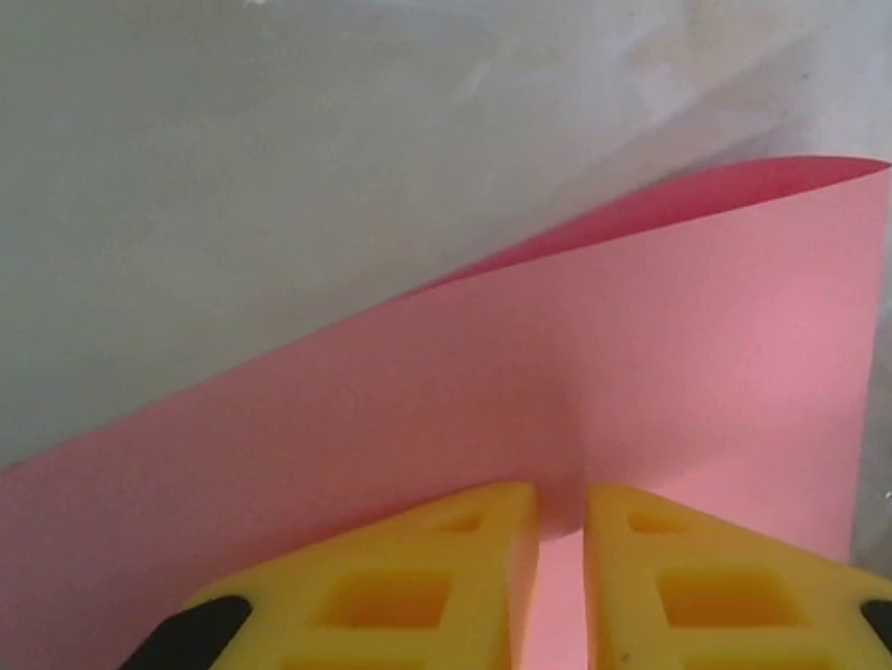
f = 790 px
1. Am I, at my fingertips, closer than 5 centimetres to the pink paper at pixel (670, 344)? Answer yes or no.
yes
